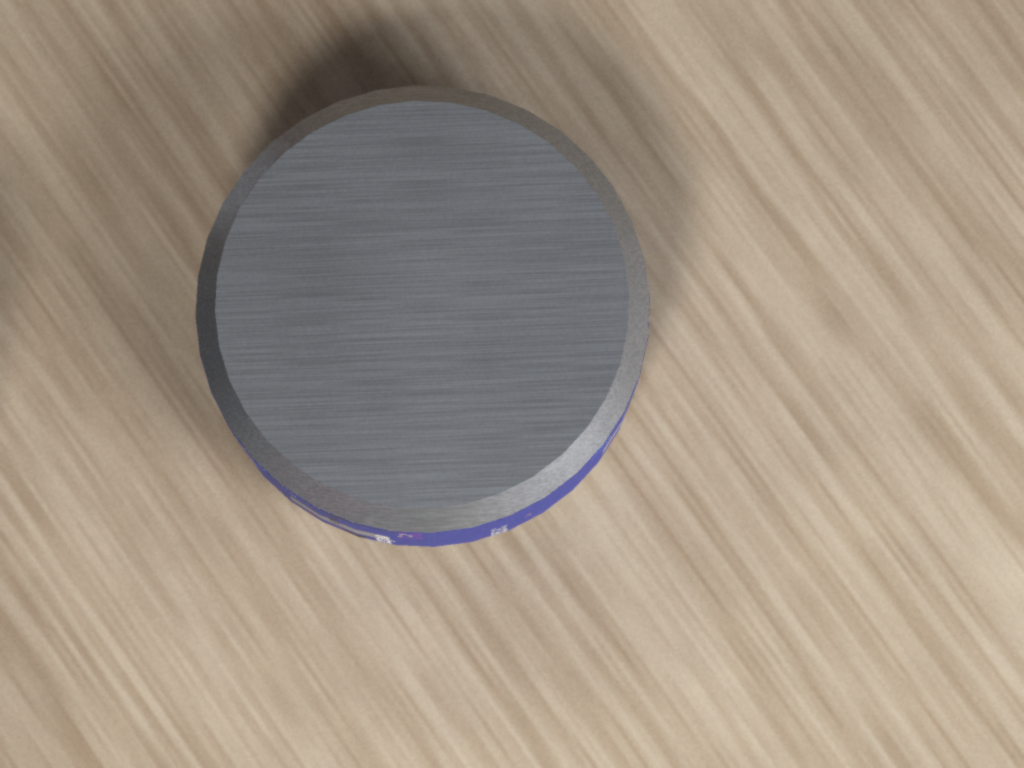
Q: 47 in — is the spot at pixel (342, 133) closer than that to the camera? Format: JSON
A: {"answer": true}
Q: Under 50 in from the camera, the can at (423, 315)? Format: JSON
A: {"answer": true}
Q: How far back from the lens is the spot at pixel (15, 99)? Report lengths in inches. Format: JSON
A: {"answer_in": 23.3}
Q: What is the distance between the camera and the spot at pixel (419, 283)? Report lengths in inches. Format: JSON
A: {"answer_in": 21.7}
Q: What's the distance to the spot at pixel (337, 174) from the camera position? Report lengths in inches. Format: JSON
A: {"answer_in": 21.8}
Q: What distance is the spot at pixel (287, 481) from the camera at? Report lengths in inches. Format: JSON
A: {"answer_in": 21.6}
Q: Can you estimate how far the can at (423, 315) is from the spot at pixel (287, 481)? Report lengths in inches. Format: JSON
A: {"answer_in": 1.6}
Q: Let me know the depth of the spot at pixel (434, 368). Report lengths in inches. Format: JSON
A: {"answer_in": 21.6}
